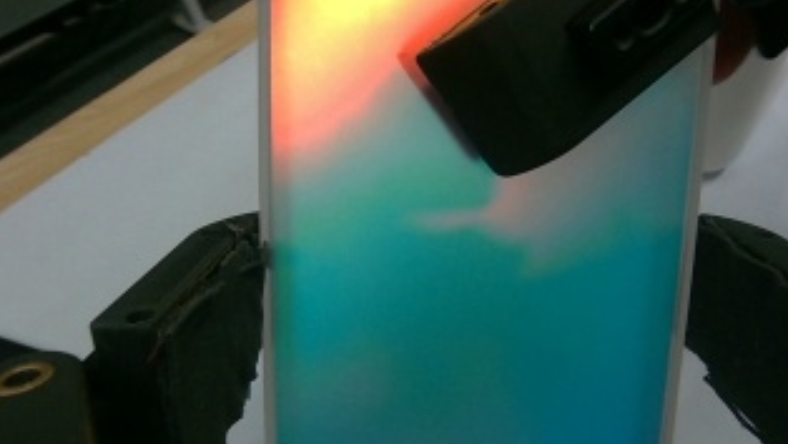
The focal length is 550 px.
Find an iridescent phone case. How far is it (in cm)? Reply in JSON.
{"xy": [475, 297], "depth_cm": 8.9}
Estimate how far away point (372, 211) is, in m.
0.09
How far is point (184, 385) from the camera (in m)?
0.07
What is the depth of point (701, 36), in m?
0.08
